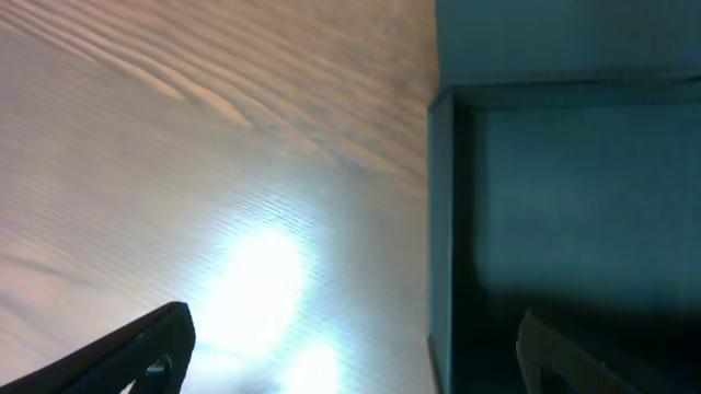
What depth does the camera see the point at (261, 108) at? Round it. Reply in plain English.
The distance from the camera to the point at (261, 108) is 11 inches.

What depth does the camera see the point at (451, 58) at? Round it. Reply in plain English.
The distance from the camera to the point at (451, 58) is 10 inches.

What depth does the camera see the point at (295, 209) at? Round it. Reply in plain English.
The distance from the camera to the point at (295, 209) is 11 inches.

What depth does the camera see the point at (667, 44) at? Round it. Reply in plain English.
The distance from the camera to the point at (667, 44) is 9 inches.

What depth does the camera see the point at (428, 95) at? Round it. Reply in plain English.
The distance from the camera to the point at (428, 95) is 10 inches.

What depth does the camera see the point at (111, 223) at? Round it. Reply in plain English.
The distance from the camera to the point at (111, 223) is 12 inches.

